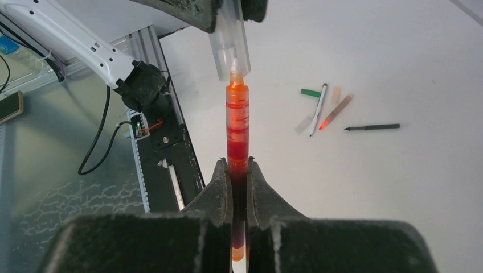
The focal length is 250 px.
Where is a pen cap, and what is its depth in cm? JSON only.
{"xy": [226, 38], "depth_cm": 8.4}
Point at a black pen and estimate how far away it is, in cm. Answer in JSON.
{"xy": [384, 126], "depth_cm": 48.7}
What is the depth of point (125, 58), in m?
0.44
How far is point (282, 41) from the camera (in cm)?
62.7
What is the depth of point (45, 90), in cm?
69.2
